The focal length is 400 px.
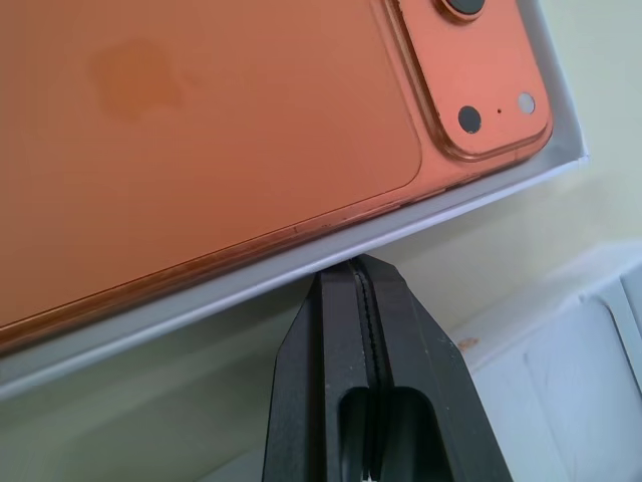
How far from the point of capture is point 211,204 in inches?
3.02

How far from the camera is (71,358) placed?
0.07m

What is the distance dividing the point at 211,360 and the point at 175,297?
0.92 inches

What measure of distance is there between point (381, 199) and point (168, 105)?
48 mm

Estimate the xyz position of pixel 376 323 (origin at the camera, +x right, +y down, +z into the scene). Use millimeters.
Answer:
(11, 14, 68)

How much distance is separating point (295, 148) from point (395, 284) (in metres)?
0.04

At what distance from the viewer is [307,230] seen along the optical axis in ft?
0.27

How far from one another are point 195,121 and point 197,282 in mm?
32

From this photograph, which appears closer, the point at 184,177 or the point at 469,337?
the point at 184,177

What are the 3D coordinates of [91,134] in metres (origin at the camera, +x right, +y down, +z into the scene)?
(-0.042, -0.020, 0.073)

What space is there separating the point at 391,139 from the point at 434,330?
0.04m

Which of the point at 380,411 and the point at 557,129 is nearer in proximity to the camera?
the point at 380,411

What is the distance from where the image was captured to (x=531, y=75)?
103mm

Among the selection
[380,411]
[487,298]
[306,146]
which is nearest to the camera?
[380,411]

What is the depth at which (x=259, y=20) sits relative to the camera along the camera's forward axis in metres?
0.08

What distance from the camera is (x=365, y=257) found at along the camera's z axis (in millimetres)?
85

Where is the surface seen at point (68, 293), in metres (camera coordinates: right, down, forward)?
(-0.043, 0.009, 0.069)

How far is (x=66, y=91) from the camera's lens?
0.238ft

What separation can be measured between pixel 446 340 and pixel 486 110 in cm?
6.1

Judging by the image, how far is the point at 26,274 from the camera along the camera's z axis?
6.8 centimetres

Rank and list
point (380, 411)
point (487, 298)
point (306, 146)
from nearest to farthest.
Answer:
1. point (380, 411)
2. point (306, 146)
3. point (487, 298)

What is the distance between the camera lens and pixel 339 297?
7.2cm
